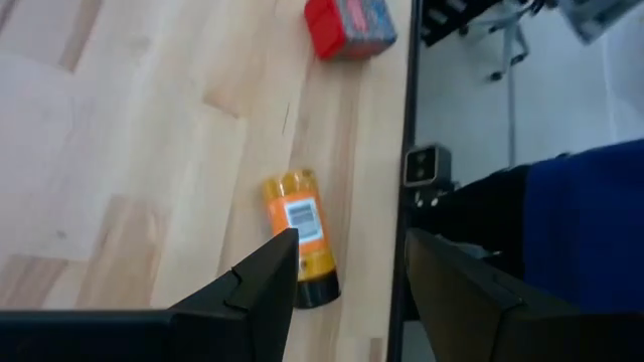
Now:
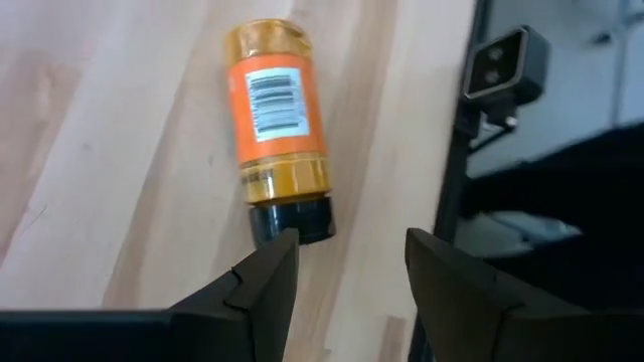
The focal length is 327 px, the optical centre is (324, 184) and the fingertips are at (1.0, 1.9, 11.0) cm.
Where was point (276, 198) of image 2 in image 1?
[307, 279]
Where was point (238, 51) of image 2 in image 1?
[276, 191]
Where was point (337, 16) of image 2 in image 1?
[320, 143]
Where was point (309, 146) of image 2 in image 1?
[323, 244]
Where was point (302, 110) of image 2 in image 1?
[318, 223]
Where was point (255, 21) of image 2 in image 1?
[285, 174]
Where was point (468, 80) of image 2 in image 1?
[405, 173]
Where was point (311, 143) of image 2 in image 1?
[324, 242]
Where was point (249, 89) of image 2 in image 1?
[286, 215]
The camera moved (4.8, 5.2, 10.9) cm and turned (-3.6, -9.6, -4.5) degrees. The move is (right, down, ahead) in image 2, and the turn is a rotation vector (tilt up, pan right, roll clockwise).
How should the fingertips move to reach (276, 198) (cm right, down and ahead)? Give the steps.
Match in image 1: (307, 279)
Lens distortion: small
With the camera's turn undone = (307, 279) rotated by (3.6, 9.6, 4.5) degrees = (355, 258)
Shift in x = 355 − 276 = 79 px
Pixels from centre = 355 − 324 = 31 px
Depth = (focal length × move right − pixels from centre × move ahead) ÷ shift = (327 × 4.8 − 31 × 10.9) ÷ 79 = (1569.6 − 337.9) ÷ 79 = 1231.7 ÷ 79 = 15.6 cm
Right of the camera = (x − centre x) × depth ÷ focal length = (276 − 324) × 15.6 ÷ 327 = -2.3 cm
Down from the camera = (y − centre y) × depth ÷ focal length = (198 − 184) × 15.6 ÷ 327 = 0.7 cm
From the fingertips = (right, down, depth) − fingertips = (-2.3, 0.7, 15.6) − (1.0, 1.9, 11.0) = (-3.3, -1.2, 4.6) cm
Between the fingers? no
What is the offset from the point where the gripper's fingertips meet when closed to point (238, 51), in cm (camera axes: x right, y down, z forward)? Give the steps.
Match in image 1: (276, 191)
Lens distortion: small
With the camera's turn undone = (276, 191) rotated by (3.6, 9.6, 4.5) degrees = (331, 169)
Shift in y = 169 − 51 = 118 px
Pixels from centre = 169 − 184 = -15 px
Depth = (focal length × move down − pixels from centre × move ahead) ÷ shift = (327 × 5.2 − (-15) × 10.9) ÷ 118 = (1700.4 − (-163.5)) ÷ 118 = 1863.9 ÷ 118 = 15.8 cm
Right of the camera = (x − centre x) × depth ÷ focal length = (238 − 324) × 15.8 ÷ 327 = -4.2 cm
Down from the camera = (y − centre y) × depth ÷ focal length = (51 − 184) × 15.8 ÷ 327 = -6.4 cm
From the fingertips = (right, down, depth) − fingertips = (-4.2, -6.4, 15.8) − (1.0, 1.9, 11.0) = (-5.2, -8.3, 4.8) cm
Between the fingers? no
